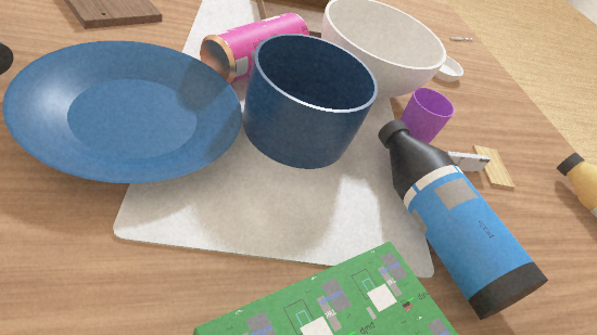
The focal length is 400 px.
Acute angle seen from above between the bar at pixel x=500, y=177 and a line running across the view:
89°
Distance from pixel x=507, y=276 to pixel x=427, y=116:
174 mm
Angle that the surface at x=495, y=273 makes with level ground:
48°
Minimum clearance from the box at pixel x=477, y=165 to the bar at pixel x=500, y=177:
7 mm
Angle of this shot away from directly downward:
45°
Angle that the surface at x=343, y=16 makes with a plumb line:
14°
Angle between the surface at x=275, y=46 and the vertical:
0°
